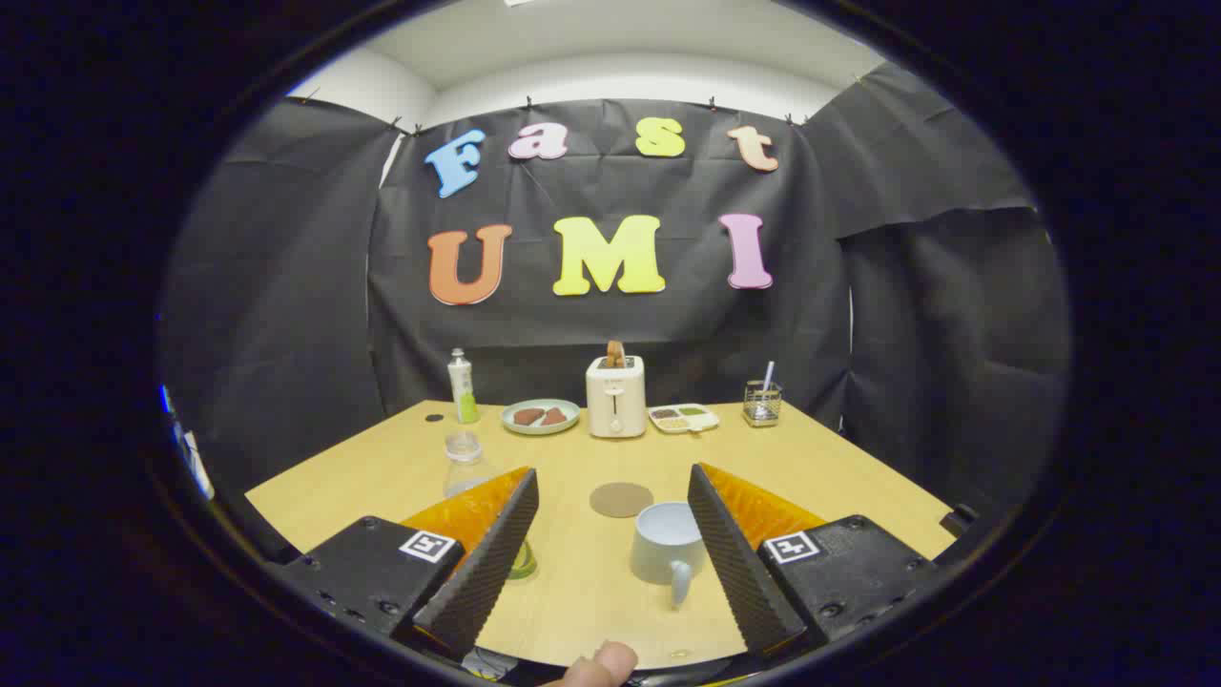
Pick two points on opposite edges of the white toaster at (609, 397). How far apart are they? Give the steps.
Real size ≈ 12.0 cm
Edge pixels: (586, 398), (644, 396)
Size in the image = √((644 - 586)² + (398 - 396)²) = 58 px
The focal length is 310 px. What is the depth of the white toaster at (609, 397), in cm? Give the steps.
Depth = focal length · real size / size in the image = 310 · 12.0 / 58 = 64.1 cm
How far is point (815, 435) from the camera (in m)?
0.544
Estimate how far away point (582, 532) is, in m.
0.314
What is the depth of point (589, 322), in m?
0.925
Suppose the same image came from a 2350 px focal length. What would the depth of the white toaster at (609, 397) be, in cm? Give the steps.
Depth = focal length · real size / size in the image = 2350 · 12.0 / 58 = 486.2 cm
